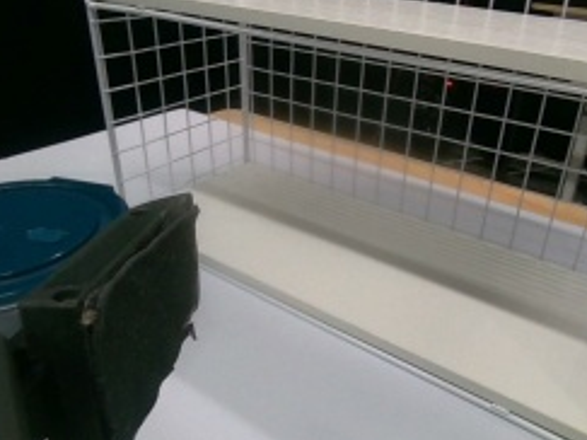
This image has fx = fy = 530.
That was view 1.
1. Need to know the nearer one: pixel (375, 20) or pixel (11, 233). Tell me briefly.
It's pixel (375, 20).
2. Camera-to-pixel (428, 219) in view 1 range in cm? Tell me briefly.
46.7 cm, roughly.
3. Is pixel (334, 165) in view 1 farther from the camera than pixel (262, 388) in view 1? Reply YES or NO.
YES
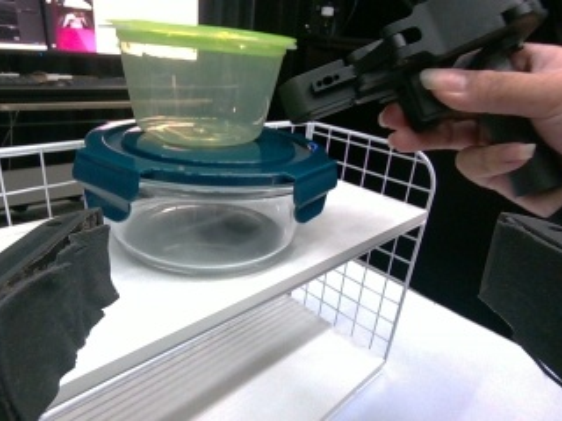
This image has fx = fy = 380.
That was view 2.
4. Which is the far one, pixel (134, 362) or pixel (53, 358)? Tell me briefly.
Pixel (134, 362) is deeper.
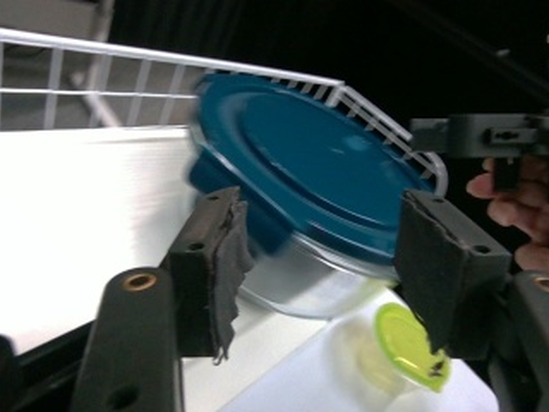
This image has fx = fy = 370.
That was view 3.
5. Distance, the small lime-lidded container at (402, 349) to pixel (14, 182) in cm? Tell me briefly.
Just about 39.8 cm.
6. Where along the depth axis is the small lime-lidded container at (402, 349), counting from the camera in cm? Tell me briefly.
Maybe 41.6 cm.
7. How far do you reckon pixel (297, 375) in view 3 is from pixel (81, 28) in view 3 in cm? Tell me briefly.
Straight line: 182.4 cm.
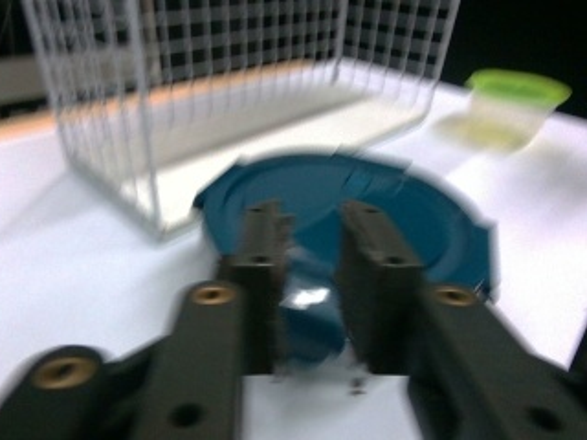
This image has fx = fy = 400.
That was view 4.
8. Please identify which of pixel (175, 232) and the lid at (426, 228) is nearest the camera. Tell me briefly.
The closer one is the lid at (426, 228).
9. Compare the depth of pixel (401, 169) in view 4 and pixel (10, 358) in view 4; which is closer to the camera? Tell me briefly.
The nearer one is pixel (10, 358) in view 4.
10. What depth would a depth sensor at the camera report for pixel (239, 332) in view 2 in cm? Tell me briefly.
Somewhere near 44.5 cm.
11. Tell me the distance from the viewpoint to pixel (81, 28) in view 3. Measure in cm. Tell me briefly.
167.0 cm, roughly.
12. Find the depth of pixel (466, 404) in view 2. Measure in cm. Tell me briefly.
41.1 cm, roughly.
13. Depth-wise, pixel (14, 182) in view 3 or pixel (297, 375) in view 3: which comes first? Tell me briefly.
pixel (14, 182) in view 3
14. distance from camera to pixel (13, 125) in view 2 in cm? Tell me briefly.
The depth is 147.6 cm.
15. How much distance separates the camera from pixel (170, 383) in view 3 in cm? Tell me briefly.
I'd say 4.9 cm.
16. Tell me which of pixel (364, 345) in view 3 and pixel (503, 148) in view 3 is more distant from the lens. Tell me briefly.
Probably pixel (364, 345) in view 3.
